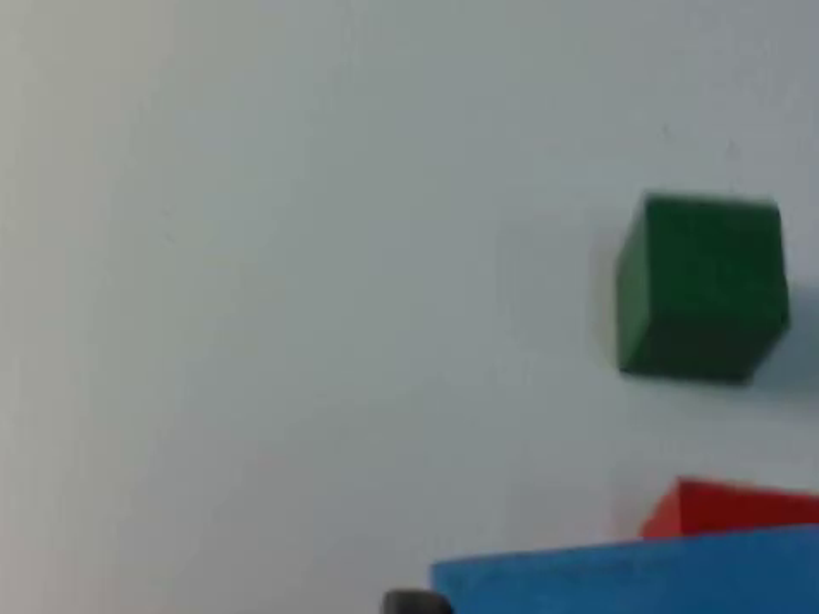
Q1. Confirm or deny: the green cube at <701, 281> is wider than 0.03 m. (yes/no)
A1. yes

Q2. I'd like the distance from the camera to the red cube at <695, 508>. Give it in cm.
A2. About 34.4 cm from the camera.

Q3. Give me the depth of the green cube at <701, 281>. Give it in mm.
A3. It's about 372 mm away.

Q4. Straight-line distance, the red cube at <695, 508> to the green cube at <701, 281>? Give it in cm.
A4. Straight line: 8.3 cm.

